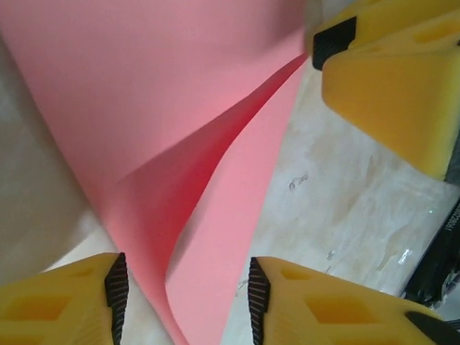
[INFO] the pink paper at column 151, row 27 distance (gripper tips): 6.6 cm
